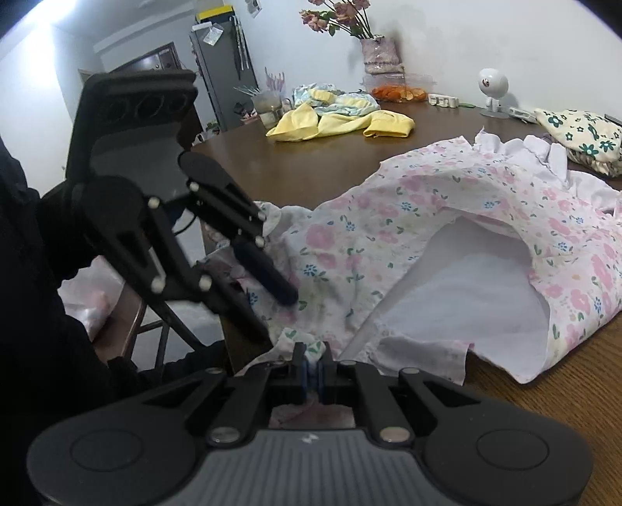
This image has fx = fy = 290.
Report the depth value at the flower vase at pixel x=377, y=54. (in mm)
785 mm
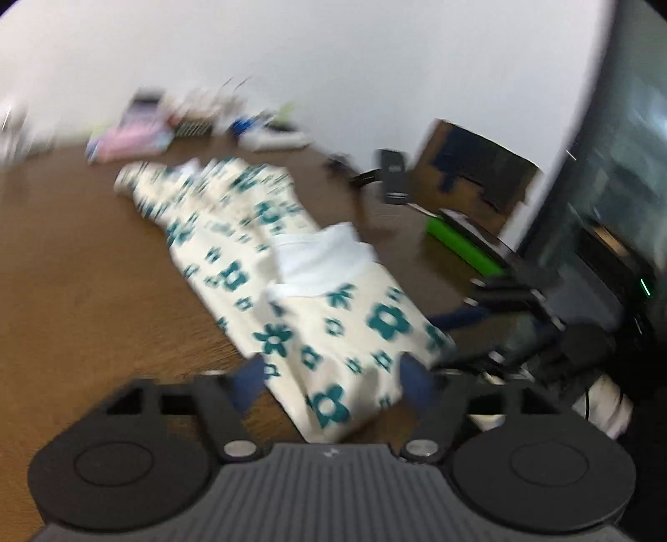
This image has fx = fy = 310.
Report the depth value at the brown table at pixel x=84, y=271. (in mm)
215 mm
